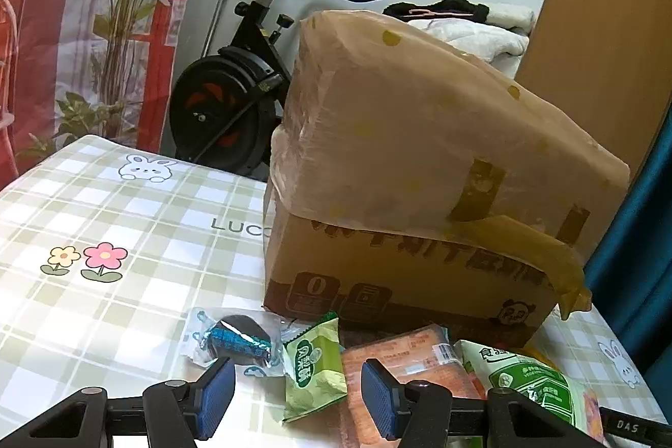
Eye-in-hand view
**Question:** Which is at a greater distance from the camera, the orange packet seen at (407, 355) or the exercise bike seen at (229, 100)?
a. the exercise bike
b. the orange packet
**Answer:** a. the exercise bike

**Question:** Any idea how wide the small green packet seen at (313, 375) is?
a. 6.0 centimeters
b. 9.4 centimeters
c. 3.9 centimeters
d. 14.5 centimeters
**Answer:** c. 3.9 centimeters

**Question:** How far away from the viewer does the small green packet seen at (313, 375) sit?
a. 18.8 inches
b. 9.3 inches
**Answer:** b. 9.3 inches

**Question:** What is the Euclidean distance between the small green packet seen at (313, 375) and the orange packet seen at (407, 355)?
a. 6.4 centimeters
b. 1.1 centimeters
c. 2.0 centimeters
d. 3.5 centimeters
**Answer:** a. 6.4 centimeters

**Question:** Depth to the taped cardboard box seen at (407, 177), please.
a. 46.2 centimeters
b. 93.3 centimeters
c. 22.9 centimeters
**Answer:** c. 22.9 centimeters

